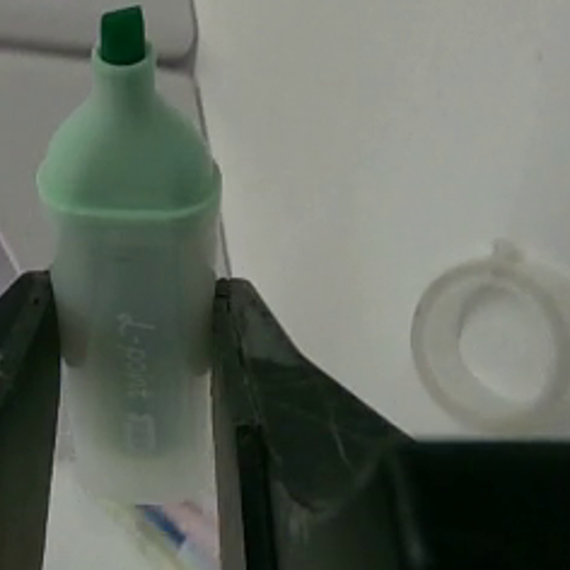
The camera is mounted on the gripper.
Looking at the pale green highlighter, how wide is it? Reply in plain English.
The physical width of the pale green highlighter comes out to 0.9 inches.
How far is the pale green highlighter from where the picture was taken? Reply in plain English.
Along the camera's viewing axis, the pale green highlighter is 4.8 inches out.
